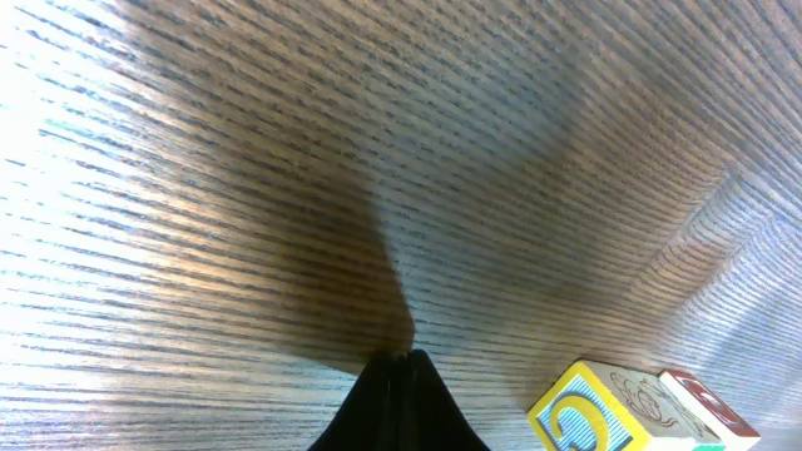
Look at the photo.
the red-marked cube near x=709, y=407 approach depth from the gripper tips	3.2 cm
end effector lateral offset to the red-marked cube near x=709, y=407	11.2 cm to the right
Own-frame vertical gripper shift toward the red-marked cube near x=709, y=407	down
